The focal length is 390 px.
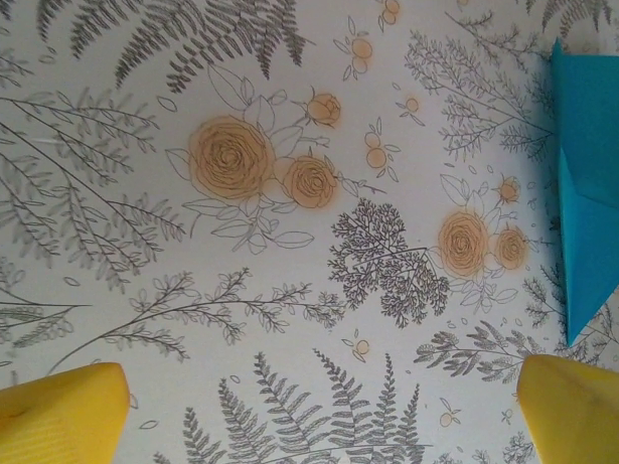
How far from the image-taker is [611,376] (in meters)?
0.076

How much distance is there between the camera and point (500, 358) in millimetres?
246

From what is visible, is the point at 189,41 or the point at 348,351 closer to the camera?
the point at 189,41

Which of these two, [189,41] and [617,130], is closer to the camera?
[189,41]

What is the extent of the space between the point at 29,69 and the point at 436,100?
0.674ft

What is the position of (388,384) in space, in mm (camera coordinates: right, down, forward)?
(43, 83, 211)

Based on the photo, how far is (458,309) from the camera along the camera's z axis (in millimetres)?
235

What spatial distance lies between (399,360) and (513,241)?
0.380 ft

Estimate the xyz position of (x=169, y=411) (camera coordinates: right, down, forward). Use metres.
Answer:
(-0.060, 0.077, 0.167)

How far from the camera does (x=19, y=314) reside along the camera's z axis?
148 mm

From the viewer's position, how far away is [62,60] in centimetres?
15.9

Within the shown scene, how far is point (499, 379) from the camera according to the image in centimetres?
24.5

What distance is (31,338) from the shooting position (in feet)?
0.490

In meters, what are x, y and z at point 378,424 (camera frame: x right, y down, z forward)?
(0.037, 0.103, 0.208)

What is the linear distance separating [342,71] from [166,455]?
8.01 inches

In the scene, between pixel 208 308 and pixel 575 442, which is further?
pixel 208 308

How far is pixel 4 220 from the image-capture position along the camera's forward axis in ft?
0.487

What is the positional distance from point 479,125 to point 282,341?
0.184m

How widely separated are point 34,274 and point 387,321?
0.539 ft

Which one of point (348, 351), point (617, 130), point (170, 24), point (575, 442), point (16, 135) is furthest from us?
point (617, 130)

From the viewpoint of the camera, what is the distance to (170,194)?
0.173 m

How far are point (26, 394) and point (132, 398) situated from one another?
3.77 inches

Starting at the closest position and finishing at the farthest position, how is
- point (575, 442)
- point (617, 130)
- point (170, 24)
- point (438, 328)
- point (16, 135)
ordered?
point (575, 442)
point (16, 135)
point (170, 24)
point (438, 328)
point (617, 130)
